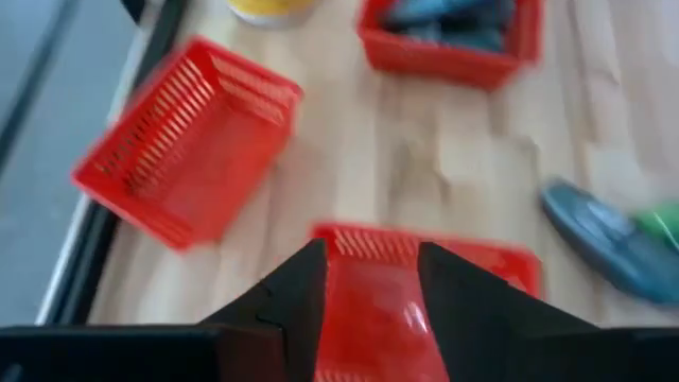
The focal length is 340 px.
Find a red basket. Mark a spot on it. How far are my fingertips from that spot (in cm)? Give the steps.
Where the fingertips would meet: at (374, 254), depth: about 11.0 cm
Red basket: at (173, 170), depth: about 31.8 cm
Ahead = object depth - fingertip depth = 31.8 - 11.0 = 20.8 cm
Right of the fingertips: about -16.7 cm
Down from the fingertips: about -4.1 cm
Total distance = sqrt(ahead^2 + right^2 + down^2) = sqrt(20.8^2 + (-16.7)^2 + (-4.1)^2) = 27.0 cm
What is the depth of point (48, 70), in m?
1.417
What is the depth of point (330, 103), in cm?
33.5
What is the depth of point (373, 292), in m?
0.274
